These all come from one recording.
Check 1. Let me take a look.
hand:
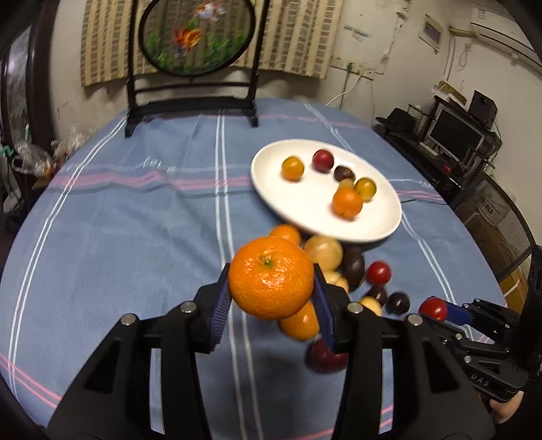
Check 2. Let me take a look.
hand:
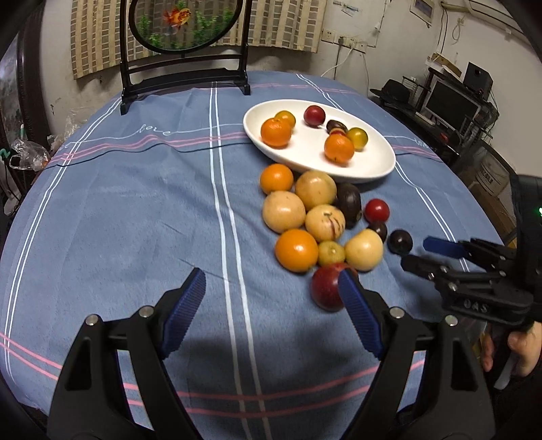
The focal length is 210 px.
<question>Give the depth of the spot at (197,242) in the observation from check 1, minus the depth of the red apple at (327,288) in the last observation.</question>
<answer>8.5 centimeters.</answer>
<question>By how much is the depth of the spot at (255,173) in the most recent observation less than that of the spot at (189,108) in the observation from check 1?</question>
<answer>21.7 centimeters.</answer>
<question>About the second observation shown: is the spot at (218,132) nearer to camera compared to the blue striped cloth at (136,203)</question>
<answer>Nope.</answer>
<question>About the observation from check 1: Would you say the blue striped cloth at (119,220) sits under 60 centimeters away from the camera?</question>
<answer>Yep.</answer>
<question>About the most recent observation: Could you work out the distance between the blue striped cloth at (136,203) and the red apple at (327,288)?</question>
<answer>22.1 centimeters.</answer>
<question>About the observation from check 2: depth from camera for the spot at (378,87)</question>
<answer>116.9 centimeters.</answer>
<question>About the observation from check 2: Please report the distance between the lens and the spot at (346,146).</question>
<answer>26.5 centimeters.</answer>
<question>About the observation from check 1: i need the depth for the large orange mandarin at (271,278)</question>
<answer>9.2 centimeters.</answer>
